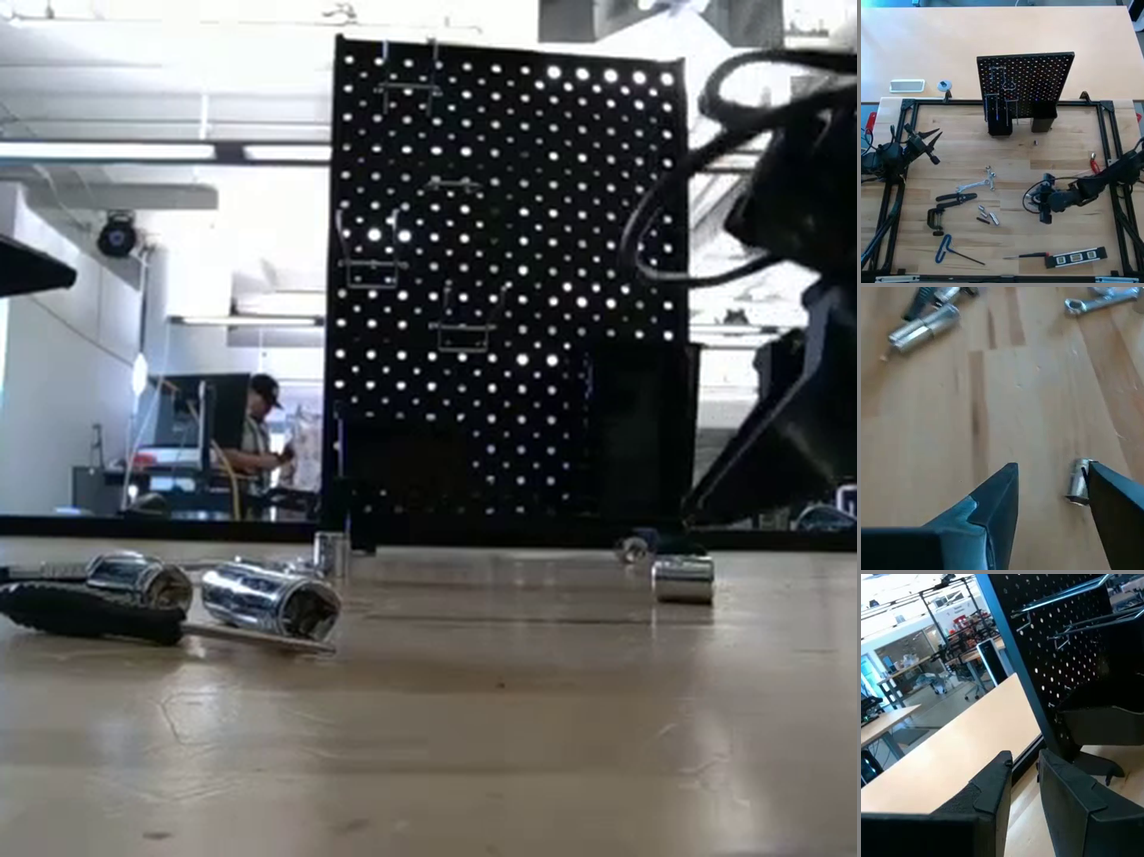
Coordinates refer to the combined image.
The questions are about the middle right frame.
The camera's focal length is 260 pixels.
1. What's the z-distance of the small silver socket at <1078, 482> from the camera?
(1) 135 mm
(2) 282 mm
1
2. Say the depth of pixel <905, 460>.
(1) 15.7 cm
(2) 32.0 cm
1
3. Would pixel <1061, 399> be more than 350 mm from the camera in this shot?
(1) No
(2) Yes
1
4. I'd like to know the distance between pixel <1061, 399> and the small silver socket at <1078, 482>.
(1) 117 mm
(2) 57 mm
2
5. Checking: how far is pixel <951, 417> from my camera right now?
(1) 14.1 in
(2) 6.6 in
2
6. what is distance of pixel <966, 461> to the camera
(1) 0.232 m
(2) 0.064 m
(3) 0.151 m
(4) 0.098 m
3
